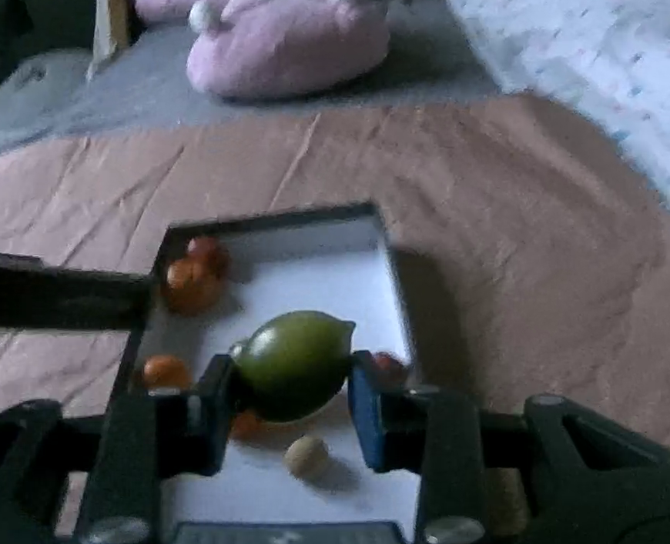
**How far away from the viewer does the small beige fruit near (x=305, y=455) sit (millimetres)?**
294 mm

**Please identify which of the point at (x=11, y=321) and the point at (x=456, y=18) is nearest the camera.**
The point at (x=11, y=321)

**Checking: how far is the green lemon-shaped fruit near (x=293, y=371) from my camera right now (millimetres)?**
138 mm

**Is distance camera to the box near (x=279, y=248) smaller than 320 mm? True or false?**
False

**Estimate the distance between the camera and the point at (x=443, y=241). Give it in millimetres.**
478 mm

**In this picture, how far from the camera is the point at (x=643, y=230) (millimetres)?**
458 mm

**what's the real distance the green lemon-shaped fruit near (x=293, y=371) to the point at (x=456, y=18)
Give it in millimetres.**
1190 mm

